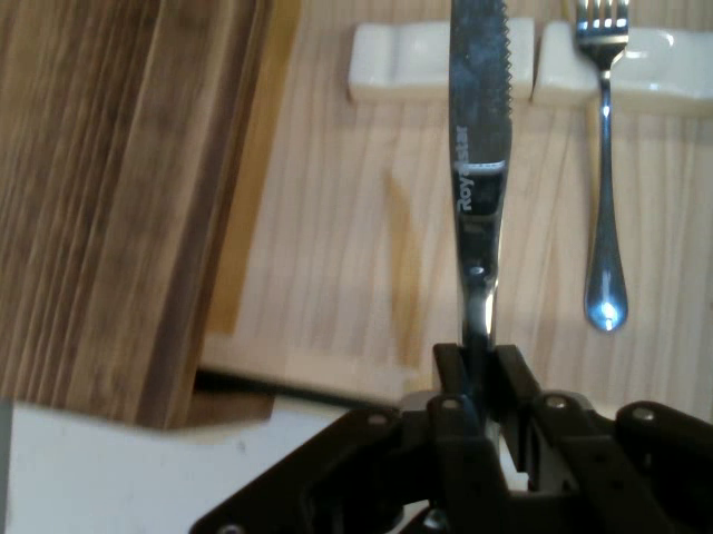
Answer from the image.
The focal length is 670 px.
- Measure point [142, 160] to point [469, 225], straight line. I need it in inches.
- ~7.5 inches
- Point [384, 247] nearer to the lens than point [214, 91]?
- No
- Find the depth of point [460, 398]. I need it in inches.
- ~5.7 inches
- Work out how far point [35, 225] is from the camera's viewpoint. I need it in inches.
- ~12.4 inches
- From where this photo was taken, how far away is point [142, 160]? I need it in inches.
- ~12.1 inches
- Depth of point [469, 225] from the viewer? I need it in inches.
- ~6.6 inches
- Give me the depth of point [679, 373]. I need it in inches.
- ~13.8 inches
